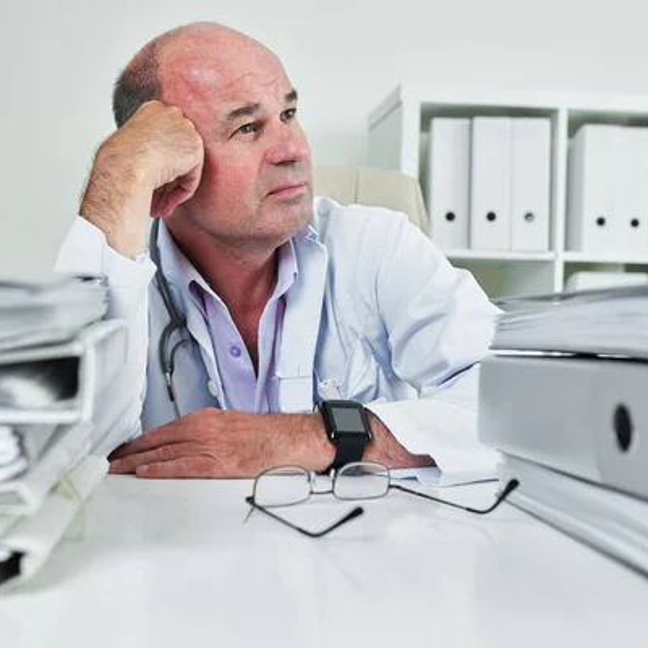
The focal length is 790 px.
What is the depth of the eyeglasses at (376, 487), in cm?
71.5
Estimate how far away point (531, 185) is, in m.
2.205
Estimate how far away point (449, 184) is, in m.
2.217
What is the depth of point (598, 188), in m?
2.211
